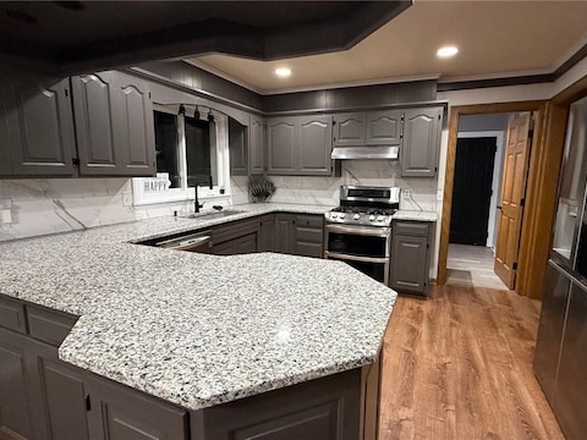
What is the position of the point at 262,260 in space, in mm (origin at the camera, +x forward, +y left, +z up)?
(1557, 150, -205)

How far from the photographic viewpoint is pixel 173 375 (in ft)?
2.27

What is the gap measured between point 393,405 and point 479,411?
19.9 inches

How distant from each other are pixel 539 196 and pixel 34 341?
167 inches

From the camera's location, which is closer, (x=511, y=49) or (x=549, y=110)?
(x=511, y=49)

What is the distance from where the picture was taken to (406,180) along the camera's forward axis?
3809 mm

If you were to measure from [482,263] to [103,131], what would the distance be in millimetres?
5088

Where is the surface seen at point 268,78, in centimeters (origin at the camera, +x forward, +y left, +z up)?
(358, 27, 162)

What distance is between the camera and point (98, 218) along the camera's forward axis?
2.54 metres

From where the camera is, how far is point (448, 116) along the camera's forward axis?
3.53 m

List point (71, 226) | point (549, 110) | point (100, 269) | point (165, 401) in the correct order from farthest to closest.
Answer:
1. point (549, 110)
2. point (71, 226)
3. point (100, 269)
4. point (165, 401)

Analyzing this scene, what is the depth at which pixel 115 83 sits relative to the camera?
7.37 feet

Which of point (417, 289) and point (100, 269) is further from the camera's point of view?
point (417, 289)

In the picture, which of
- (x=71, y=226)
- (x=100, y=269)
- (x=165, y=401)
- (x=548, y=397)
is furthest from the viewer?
(x=71, y=226)

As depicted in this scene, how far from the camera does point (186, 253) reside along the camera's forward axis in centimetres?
171

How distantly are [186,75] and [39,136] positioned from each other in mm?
1409

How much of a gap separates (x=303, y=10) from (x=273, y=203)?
3415mm

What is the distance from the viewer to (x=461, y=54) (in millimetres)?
2724

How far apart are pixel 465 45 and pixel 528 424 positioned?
2.76 metres

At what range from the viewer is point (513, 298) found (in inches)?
133

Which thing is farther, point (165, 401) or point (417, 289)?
point (417, 289)

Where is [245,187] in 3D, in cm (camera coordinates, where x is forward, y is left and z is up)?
(435, 65, 45)

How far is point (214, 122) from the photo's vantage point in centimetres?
383
